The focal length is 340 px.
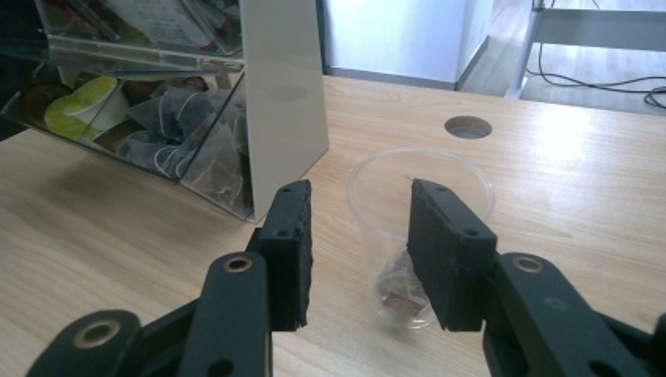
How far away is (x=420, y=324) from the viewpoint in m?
0.211

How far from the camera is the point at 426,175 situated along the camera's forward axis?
0.663 ft

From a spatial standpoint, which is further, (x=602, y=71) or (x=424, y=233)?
(x=602, y=71)

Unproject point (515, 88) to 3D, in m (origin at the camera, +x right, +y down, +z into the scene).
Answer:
(0.887, -0.480, 1.640)

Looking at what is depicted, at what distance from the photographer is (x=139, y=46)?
0.273m

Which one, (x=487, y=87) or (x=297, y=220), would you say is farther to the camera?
(x=487, y=87)

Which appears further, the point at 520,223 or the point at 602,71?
the point at 602,71

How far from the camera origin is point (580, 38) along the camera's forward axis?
4.779 feet

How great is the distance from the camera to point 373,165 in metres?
0.191

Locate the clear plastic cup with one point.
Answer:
(385, 228)

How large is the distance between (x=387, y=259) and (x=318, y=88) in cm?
20.1

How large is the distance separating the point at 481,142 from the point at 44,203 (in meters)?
0.449

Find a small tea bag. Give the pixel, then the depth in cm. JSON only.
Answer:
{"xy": [401, 296], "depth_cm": 18.9}

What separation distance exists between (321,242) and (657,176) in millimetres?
293

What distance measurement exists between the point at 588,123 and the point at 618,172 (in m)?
0.086

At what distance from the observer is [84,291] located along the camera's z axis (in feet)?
0.829

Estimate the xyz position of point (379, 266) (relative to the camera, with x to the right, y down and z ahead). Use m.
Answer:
(0.025, 0.041, 0.179)

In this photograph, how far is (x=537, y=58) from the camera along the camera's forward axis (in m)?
1.969

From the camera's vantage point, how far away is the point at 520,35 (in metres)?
2.298
